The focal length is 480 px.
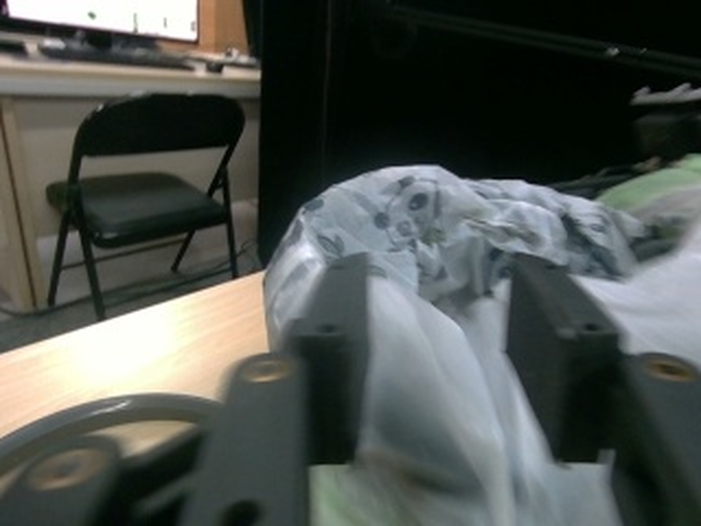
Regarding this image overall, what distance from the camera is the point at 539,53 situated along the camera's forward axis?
1.237 meters

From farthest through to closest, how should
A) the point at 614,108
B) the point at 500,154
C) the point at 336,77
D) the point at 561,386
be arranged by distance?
the point at 336,77 > the point at 500,154 > the point at 614,108 > the point at 561,386

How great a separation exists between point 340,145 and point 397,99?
0.300 metres

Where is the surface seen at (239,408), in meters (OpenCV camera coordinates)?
(-0.014, 0.019, 0.063)

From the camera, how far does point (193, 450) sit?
0.068 meters

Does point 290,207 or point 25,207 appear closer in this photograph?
point 25,207

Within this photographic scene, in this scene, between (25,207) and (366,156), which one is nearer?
(25,207)

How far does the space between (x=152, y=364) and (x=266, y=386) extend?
19.25 inches

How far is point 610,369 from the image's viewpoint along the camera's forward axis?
7.3 cm

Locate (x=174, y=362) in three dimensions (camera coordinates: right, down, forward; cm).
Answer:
(-18.3, 10.5, 51.5)

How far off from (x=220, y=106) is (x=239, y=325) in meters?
0.918

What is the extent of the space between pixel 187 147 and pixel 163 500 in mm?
1419

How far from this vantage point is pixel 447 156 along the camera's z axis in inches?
60.07

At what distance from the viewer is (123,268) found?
1.791 meters

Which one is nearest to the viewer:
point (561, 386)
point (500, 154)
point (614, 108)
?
point (561, 386)

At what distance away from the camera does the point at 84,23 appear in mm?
1606

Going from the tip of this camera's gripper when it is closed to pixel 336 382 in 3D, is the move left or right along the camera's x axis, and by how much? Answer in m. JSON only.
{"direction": "left", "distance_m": 0.023}

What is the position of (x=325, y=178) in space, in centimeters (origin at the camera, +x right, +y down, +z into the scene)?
(-9.0, -31.8, 180.6)

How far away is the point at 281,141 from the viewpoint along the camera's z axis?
161.5cm

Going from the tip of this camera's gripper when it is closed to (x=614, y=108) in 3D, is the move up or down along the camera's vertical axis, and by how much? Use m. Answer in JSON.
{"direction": "up", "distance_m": 0.399}

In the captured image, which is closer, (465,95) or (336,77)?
(465,95)

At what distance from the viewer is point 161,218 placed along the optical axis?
1.380 m

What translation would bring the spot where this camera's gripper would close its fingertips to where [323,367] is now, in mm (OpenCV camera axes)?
(-25, 10, -35)

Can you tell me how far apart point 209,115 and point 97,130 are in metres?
0.292

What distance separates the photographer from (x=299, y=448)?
56 millimetres

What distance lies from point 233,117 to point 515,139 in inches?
32.34

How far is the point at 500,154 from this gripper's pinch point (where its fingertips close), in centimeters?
139.9
